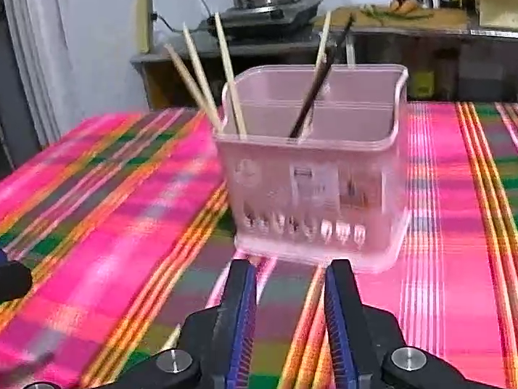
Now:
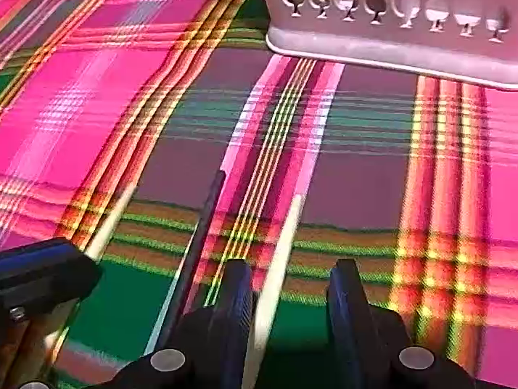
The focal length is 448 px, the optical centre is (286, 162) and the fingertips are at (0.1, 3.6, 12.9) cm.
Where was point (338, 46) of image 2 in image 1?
[274, 247]
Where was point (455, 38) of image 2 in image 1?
[337, 243]
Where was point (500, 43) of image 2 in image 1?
[361, 245]
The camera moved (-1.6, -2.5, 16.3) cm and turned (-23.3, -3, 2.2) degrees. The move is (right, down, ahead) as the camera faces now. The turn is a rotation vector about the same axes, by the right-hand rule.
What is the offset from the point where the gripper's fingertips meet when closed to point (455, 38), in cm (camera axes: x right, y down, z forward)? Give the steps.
In image 1: (337, 243)
Lens distortion: too large to triangulate
Depth ~ 18.4 cm
Right of the camera ~ 7.5 cm
Down from the camera ~ -5.5 cm
Offset = (right, down, depth) - fingertips = (7.5, -5.5, 18.4) - (0.1, 3.6, 12.9) = (7.4, -9.1, 5.5) cm
Between the fingers? no
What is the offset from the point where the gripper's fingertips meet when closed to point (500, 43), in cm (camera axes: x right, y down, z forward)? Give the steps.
In image 1: (361, 245)
Lens distortion: too large to triangulate
Depth ~ 17.4 cm
Right of the camera ~ 9.3 cm
Down from the camera ~ -5.2 cm
Offset = (right, down, depth) - fingertips = (9.3, -5.2, 17.4) - (0.1, 3.6, 12.9) = (9.2, -8.8, 4.5) cm
Between the fingers? no
